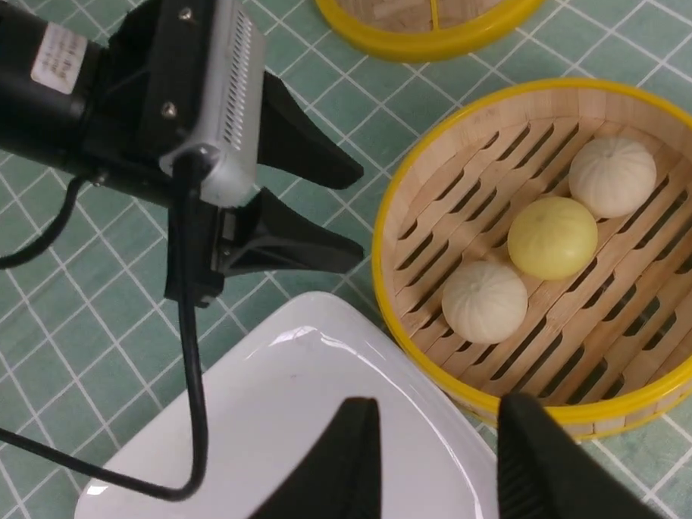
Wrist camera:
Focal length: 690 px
What distance is the spot at pixel [193, 109] from the camera at in inches?
Answer:
Estimated at 9.7 inches.
Please report the distance between the lens and the spot at pixel [413, 244]. (in inches)
Answer:
Approximately 18.5 inches.
Between the spot at pixel [405, 54] and the spot at pixel [413, 244], what's the distance in inches?
Answer:
Somewhere around 7.2 inches.
